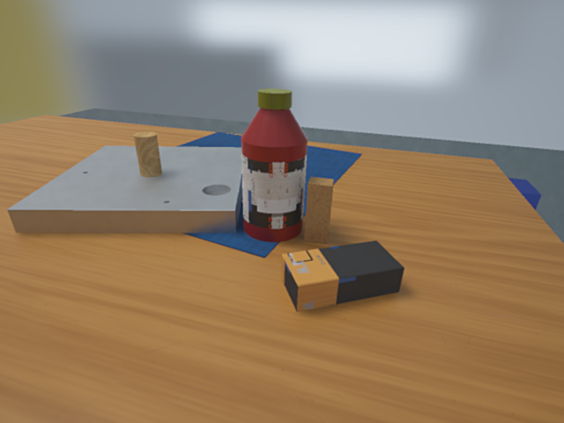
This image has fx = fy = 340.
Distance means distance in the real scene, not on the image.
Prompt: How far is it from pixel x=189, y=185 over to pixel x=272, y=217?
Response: 121 mm.

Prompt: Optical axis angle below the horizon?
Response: 27 degrees.

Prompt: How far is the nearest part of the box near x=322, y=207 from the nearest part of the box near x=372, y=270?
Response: 39 mm.

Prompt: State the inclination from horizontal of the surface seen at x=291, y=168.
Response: 90 degrees.

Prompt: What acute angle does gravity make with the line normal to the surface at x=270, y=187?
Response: 90 degrees.

